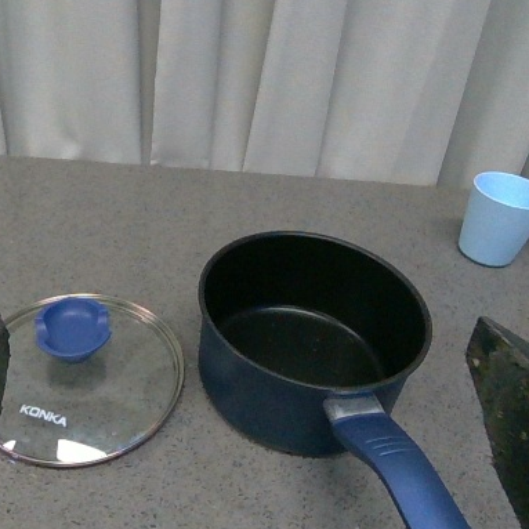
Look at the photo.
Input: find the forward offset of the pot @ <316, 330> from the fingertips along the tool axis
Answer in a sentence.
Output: The gripper's remaining advance to be level with the pot @ <316, 330> is 30.0 cm.
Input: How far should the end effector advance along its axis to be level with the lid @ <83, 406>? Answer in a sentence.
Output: The axial distance from the jaws to the lid @ <83, 406> is 21.1 cm.
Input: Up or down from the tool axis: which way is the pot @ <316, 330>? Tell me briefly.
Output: The gripper should go down.
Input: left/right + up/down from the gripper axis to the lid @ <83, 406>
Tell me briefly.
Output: Move 8.4 cm to the left and 25.0 cm down.
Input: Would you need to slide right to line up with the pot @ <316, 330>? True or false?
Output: true
